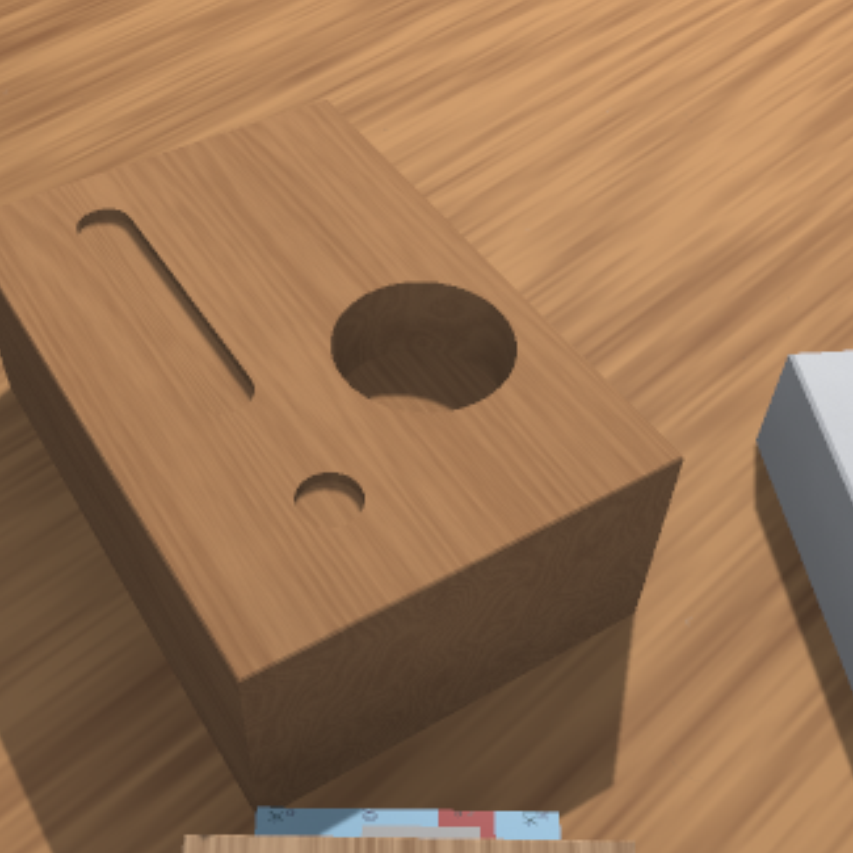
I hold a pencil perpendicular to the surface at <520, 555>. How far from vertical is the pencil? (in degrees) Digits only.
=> 89
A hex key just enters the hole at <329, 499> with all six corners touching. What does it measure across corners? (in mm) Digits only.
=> 15
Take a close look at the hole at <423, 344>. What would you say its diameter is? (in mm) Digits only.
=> 43
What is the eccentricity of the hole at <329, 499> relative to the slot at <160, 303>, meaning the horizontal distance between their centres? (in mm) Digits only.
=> 72
